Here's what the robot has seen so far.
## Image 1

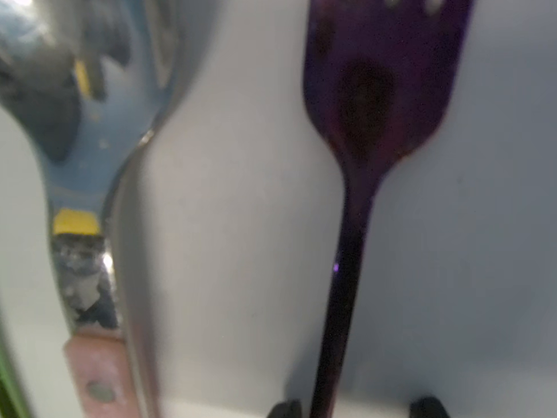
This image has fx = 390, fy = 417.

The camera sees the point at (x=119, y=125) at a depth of 70 mm.
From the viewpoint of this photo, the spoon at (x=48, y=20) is 62 mm away.
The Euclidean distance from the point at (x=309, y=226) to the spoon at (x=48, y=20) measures 50 mm.
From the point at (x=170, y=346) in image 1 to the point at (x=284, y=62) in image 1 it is 66 mm.
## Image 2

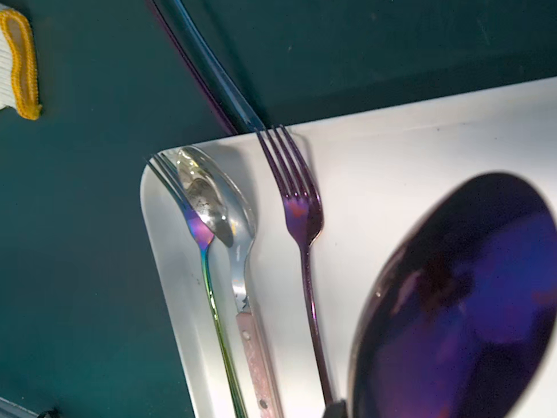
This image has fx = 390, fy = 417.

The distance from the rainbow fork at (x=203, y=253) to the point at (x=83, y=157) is 134 mm.
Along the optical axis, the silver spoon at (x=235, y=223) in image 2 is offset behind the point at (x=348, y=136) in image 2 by 40 mm.
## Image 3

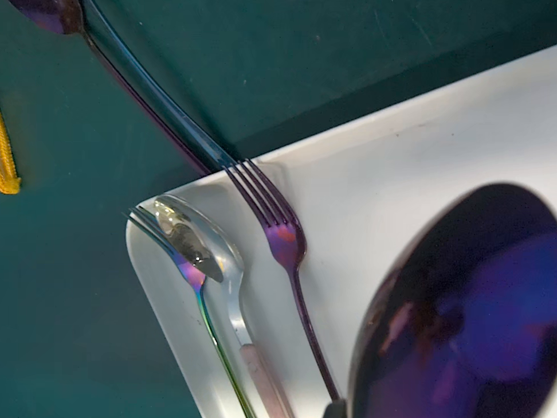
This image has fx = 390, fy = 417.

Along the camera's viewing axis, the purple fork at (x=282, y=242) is 209 mm out.
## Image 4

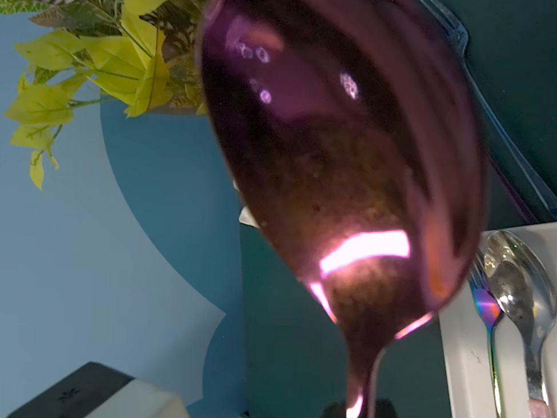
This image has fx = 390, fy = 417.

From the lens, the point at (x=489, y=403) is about 241 mm away.
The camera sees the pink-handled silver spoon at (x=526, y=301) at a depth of 206 mm.
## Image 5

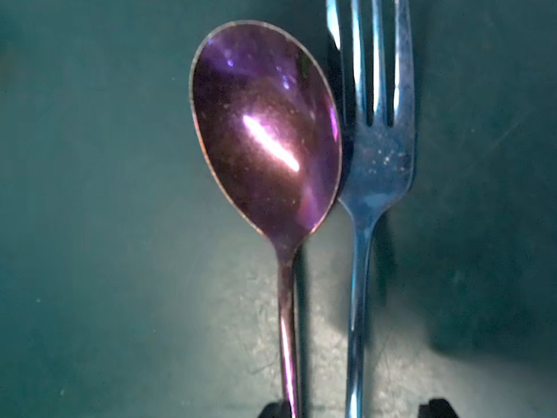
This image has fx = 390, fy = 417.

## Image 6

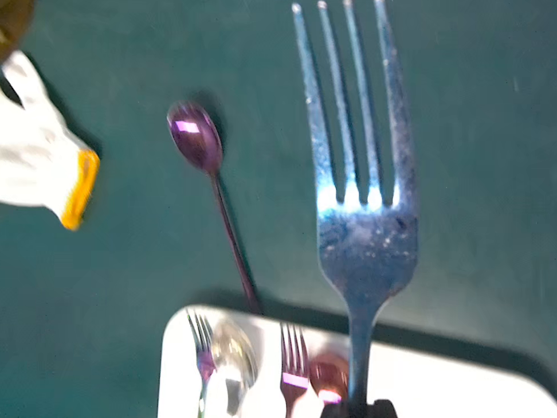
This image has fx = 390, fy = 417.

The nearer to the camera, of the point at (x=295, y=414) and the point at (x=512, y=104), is the point at (x=512, y=104).
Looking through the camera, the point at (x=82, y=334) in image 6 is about 407 mm away.
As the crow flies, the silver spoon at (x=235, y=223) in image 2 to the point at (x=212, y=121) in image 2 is 59 mm.
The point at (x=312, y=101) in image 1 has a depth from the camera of 64 mm.
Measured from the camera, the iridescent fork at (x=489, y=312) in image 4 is 238 mm away.
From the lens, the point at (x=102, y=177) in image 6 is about 401 mm away.
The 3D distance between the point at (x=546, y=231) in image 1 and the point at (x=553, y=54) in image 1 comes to 30 mm.
